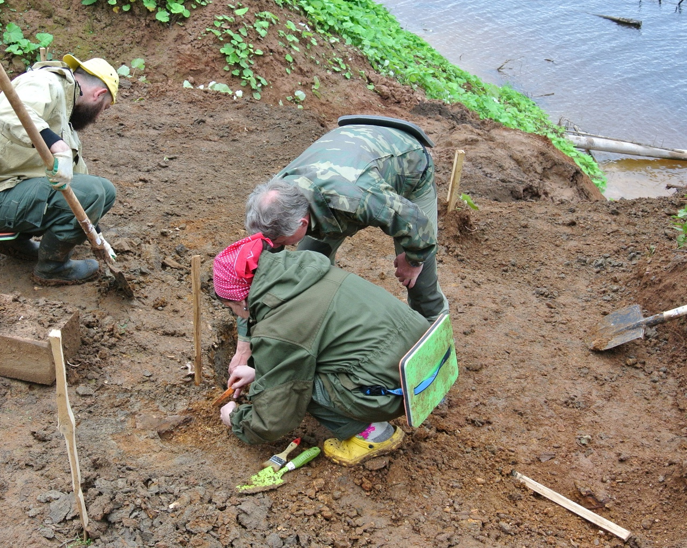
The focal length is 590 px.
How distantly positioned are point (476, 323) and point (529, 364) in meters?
0.56

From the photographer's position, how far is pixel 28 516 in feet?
7.91

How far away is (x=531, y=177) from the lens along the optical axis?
23.7ft

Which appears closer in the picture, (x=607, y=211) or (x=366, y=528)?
(x=366, y=528)

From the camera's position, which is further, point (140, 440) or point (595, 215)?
point (595, 215)

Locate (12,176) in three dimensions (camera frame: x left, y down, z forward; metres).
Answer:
(2.02, -0.59, 3.63)

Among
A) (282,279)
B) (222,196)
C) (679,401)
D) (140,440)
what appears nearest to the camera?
(282,279)

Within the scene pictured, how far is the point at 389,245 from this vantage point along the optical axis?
5422mm

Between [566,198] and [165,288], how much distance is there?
5.19 metres

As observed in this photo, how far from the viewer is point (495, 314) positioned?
4664mm

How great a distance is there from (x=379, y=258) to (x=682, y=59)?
1221cm

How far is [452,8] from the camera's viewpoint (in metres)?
15.7

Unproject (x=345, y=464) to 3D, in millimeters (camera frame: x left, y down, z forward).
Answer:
(-9, 955, 2975)

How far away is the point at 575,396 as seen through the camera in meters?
3.83

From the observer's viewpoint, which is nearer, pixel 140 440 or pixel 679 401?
pixel 140 440

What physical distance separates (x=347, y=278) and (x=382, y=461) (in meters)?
1.00

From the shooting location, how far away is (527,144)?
7781 millimetres

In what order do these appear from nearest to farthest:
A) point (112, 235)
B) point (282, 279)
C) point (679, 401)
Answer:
point (282, 279) → point (679, 401) → point (112, 235)

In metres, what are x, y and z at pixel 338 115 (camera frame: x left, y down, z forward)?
(0.06, -2.00, 7.48)

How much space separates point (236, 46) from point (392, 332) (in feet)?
18.4

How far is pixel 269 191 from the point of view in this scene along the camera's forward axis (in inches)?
112

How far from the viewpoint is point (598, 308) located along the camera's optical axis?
4742 millimetres

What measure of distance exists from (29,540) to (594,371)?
3465 mm
